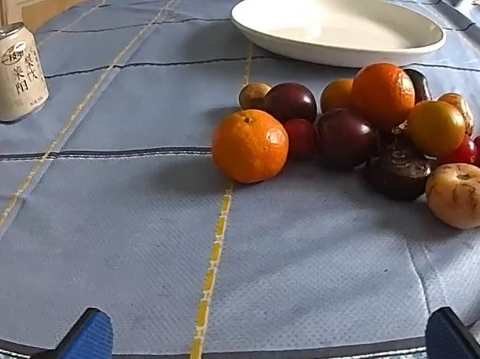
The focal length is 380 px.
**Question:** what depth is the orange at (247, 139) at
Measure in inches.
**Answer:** About 8.7 inches

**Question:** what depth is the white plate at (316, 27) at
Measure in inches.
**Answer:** About 18.4 inches

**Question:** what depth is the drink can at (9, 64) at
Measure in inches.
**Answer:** About 11.1 inches

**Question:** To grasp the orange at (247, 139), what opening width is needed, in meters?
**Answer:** About 0.047 meters

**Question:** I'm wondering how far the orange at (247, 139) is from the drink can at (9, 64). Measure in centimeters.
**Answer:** About 25.7 centimeters

